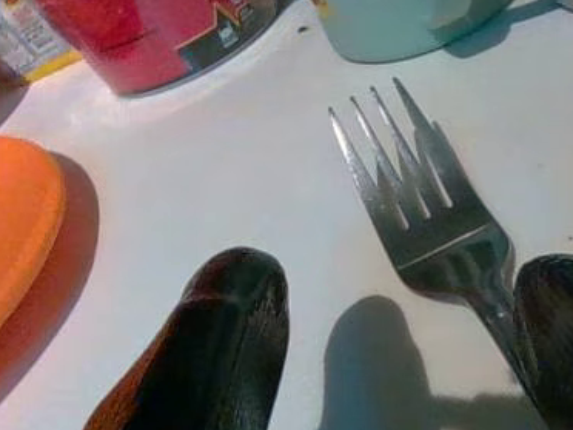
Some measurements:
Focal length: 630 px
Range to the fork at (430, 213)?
Around 14.9 cm

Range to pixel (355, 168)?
Around 18.1 cm

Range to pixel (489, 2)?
Around 20.3 cm

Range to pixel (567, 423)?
Around 8.4 cm

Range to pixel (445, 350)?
Around 12.2 cm

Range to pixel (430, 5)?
Around 20.0 cm

